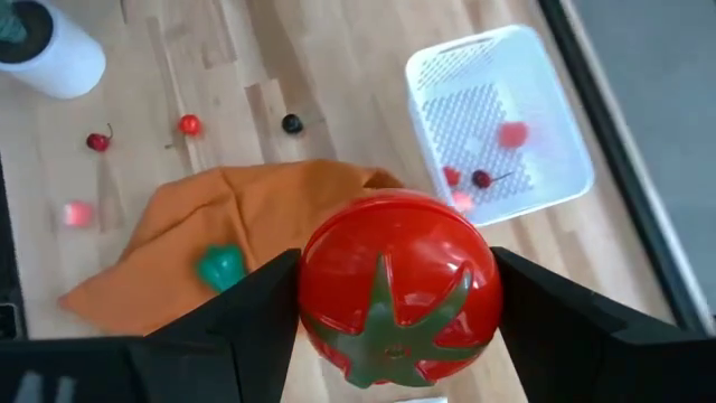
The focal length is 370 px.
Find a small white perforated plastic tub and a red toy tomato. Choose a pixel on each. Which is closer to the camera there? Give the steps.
Small white perforated plastic tub: pixel (483, 82), depth ~ 45.9 cm
Red toy tomato: pixel (401, 289), depth ~ 8.1 cm
Comparison: 8.1 < 45.9
Closer: red toy tomato
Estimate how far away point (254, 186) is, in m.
0.428
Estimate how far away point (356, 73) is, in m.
0.468
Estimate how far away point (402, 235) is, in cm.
8.3
